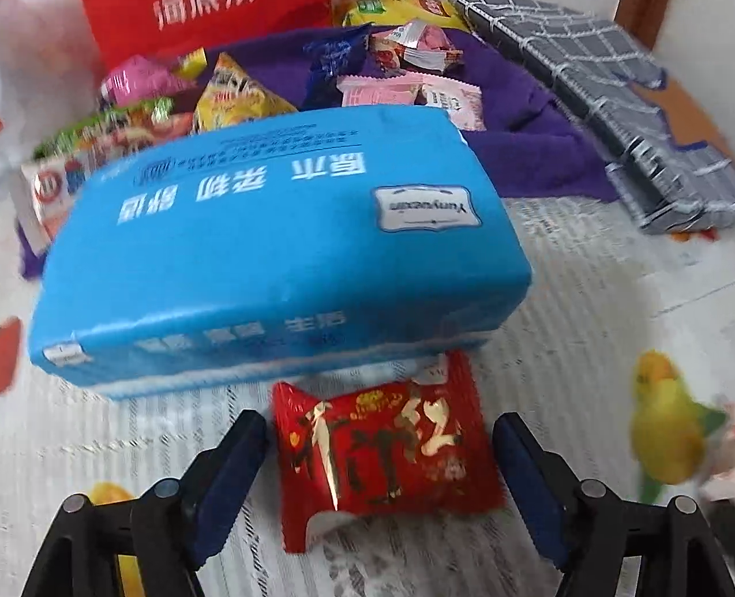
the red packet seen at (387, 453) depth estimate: 91 mm.
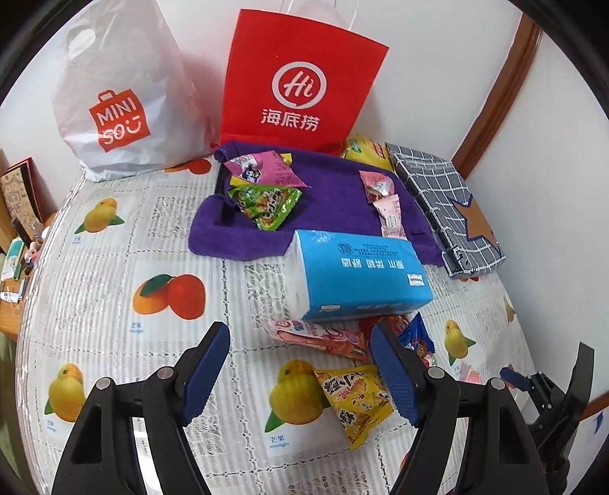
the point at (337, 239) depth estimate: 236 mm.
